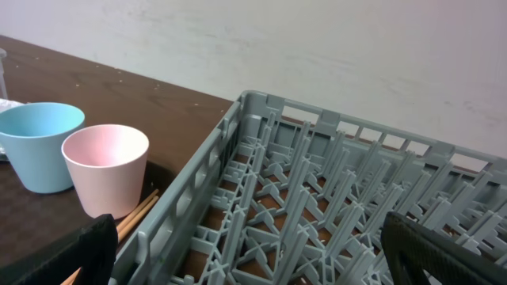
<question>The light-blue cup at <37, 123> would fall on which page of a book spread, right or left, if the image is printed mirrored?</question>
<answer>Right.</answer>
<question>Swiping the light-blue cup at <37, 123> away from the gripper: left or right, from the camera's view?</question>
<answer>Left.</answer>
